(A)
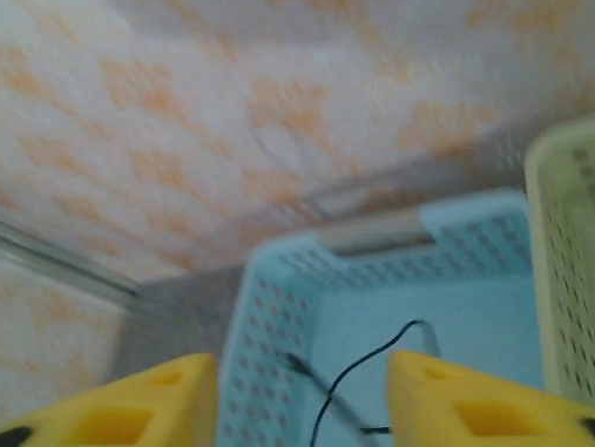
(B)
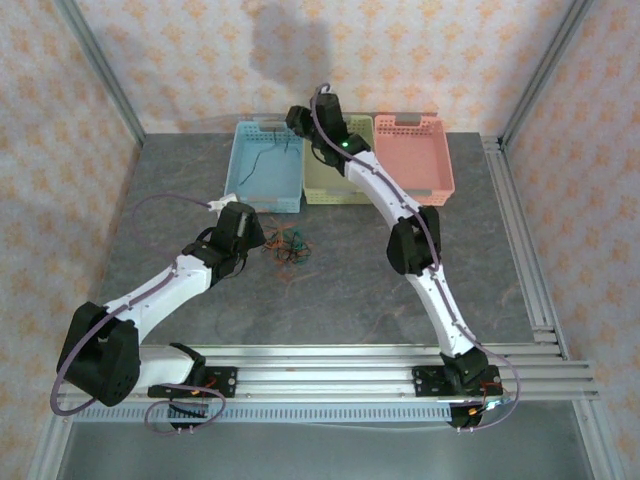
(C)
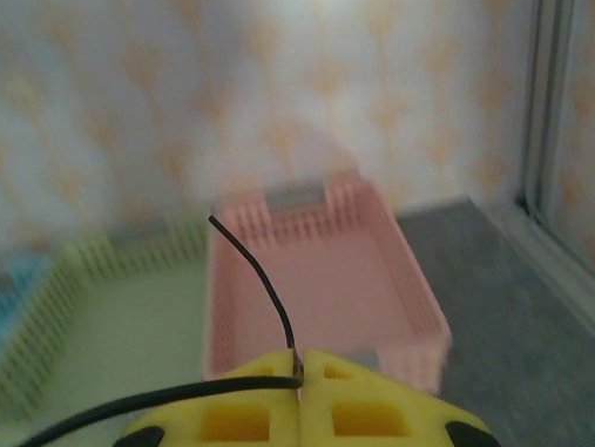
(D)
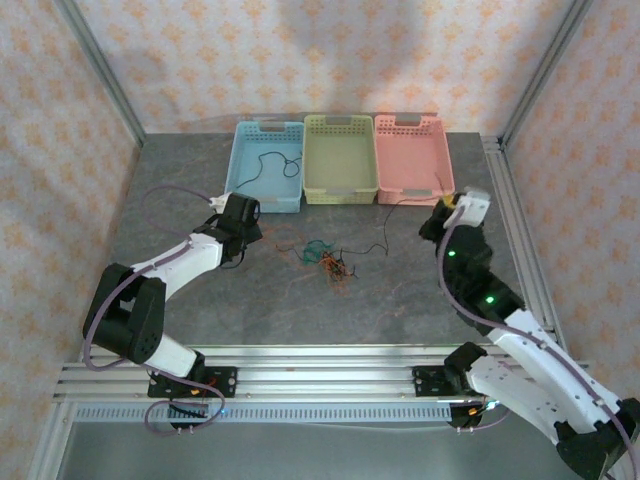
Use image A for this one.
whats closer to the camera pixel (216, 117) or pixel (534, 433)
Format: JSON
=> {"answer": "pixel (534, 433)"}
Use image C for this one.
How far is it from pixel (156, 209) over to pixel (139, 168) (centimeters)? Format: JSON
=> {"answer_cm": 6.4}
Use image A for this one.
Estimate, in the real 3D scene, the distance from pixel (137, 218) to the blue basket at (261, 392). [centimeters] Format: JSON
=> {"answer_cm": 21.9}
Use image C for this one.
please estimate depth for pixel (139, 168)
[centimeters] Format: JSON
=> {"answer_cm": 59.2}
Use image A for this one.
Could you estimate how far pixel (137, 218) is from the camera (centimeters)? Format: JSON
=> {"answer_cm": 45.7}
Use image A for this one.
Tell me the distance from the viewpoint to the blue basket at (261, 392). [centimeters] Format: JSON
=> {"answer_cm": 33.5}
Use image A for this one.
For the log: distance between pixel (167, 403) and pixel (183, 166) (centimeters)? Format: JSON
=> {"answer_cm": 30.0}
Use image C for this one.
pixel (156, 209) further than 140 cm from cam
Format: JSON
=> {"answer": false}
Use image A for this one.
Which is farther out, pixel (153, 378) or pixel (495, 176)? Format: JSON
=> {"answer": "pixel (495, 176)"}
